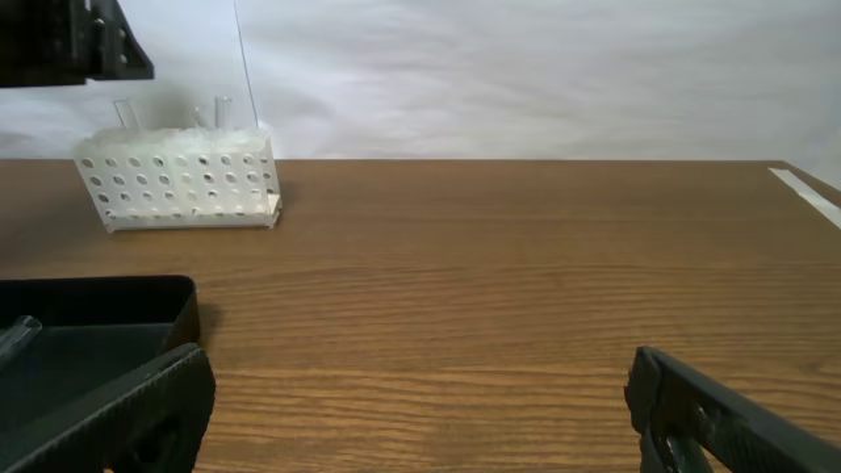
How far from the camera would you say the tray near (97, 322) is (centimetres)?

about 33.6 centimetres

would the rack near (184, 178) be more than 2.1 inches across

yep

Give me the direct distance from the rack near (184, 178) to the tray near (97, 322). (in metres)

about 0.162 metres

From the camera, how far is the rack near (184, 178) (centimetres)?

about 43.4 centimetres

